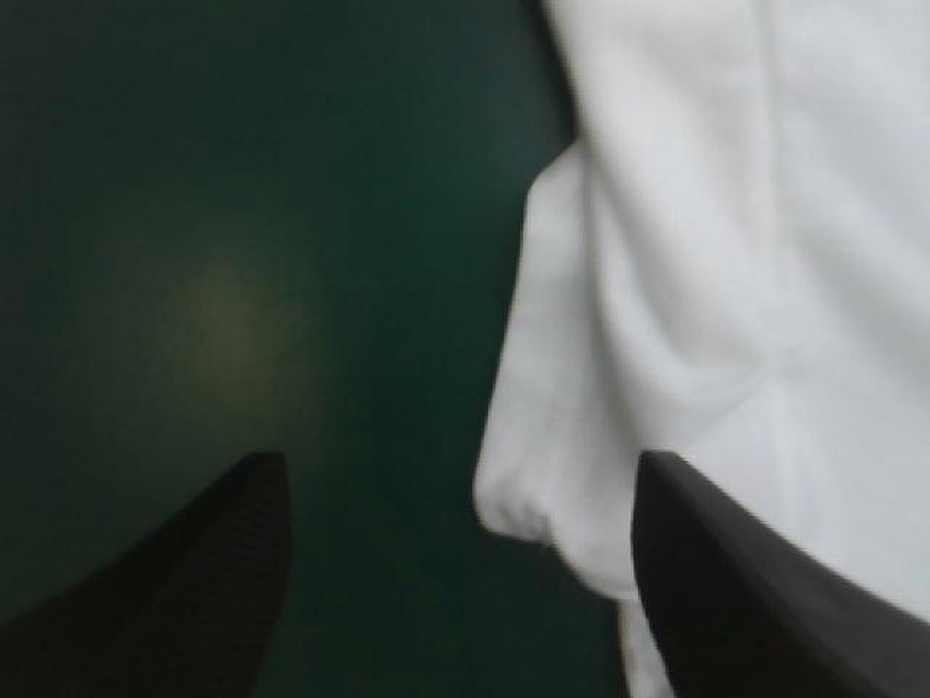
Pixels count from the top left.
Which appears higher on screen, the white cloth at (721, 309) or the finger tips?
In the image, the white cloth at (721, 309) appears higher than the finger tips.
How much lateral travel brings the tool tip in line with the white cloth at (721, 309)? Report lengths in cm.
Estimate: 6.3 centimetres to the right.
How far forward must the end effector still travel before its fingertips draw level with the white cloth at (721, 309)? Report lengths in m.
Approximately 0.062 metres.
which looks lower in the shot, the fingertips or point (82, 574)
Point (82, 574) is lower in the shot.
